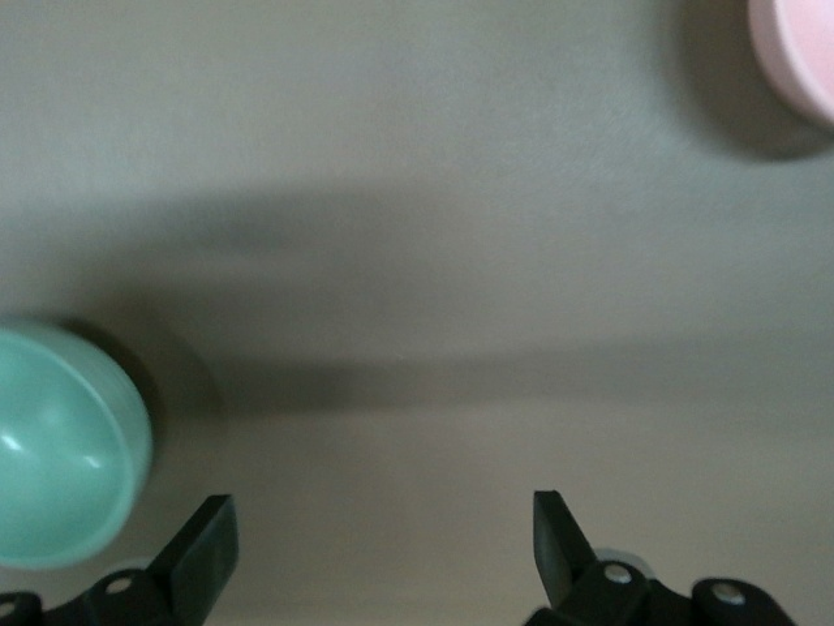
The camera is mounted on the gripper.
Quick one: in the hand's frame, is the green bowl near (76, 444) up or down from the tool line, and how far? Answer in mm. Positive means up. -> -28
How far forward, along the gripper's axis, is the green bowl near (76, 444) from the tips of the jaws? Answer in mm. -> 120
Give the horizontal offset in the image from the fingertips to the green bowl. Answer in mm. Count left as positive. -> 184
